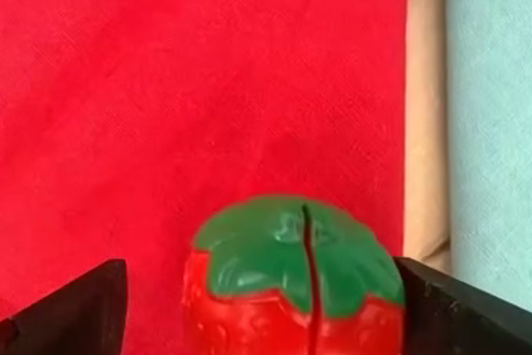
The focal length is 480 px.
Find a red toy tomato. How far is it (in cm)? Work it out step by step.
Pixel: (293, 287)
Opposite edges: (183, 304), (401, 304)
Size in the image = 401 - 183 = 218 px
Actual size ≈ 4.0 cm
Depth = focal length * actual size / size in the image = 480 * 4.0 / 218 = 8.8 cm
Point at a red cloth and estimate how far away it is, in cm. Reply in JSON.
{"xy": [21, 89], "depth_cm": 12.0}
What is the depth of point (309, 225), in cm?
9.0
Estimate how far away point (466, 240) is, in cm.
11.2
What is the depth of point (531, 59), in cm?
11.0
